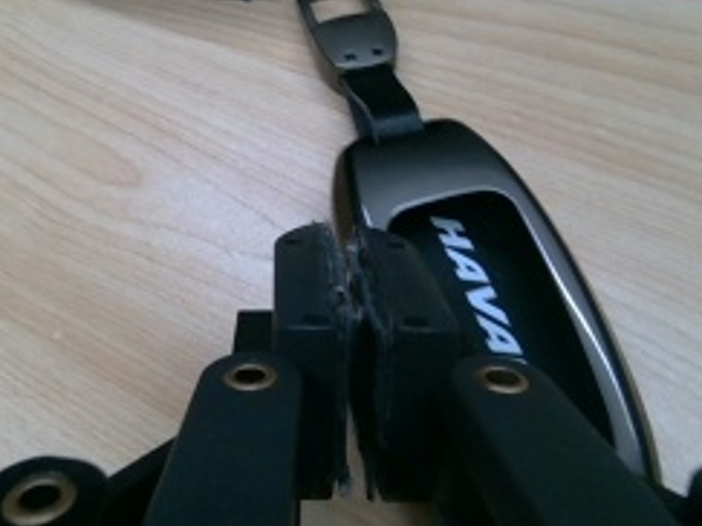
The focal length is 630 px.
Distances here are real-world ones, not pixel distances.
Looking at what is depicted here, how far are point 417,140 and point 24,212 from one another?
0.092m

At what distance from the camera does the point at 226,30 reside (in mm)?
170

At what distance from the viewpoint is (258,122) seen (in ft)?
0.503

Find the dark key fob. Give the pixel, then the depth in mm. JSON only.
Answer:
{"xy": [483, 287], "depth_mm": 99}

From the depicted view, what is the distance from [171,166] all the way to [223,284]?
36mm

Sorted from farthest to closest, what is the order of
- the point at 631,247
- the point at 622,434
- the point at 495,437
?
the point at 631,247 → the point at 622,434 → the point at 495,437

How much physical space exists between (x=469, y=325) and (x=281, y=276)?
0.029 m

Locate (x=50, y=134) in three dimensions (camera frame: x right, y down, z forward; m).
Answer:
(-0.076, -0.033, 0.152)

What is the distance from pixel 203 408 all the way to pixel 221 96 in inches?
4.34

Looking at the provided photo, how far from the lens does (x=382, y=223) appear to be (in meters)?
0.099

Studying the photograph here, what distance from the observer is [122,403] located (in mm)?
118

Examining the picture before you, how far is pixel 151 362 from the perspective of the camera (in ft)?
0.401

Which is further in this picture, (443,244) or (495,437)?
(443,244)

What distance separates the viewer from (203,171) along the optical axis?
14.6cm

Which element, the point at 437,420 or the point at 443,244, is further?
the point at 443,244

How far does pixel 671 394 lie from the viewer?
121mm

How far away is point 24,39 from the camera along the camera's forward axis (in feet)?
0.554

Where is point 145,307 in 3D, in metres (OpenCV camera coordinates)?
(-0.043, 0.009, 0.128)
